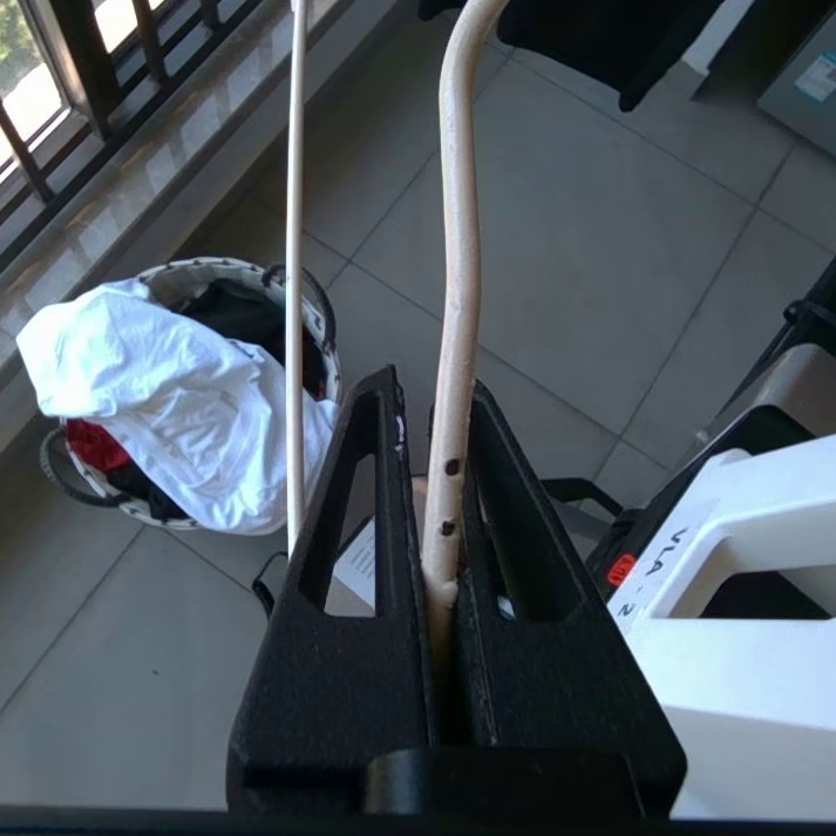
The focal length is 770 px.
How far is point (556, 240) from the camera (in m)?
1.482
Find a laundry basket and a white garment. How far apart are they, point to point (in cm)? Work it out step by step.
Laundry basket: at (177, 280), depth ≈ 105.3 cm
White garment: at (136, 371), depth ≈ 90.5 cm
Offset across the image ≈ 13.6 cm
Depth offset = 105.3 − 90.5 = 14.8 cm
Total distance = √(offset across the image² + depth offset²) = √(13.6² + 14.8²) = 20.1 cm
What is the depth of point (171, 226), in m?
1.277
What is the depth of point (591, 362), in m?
1.425
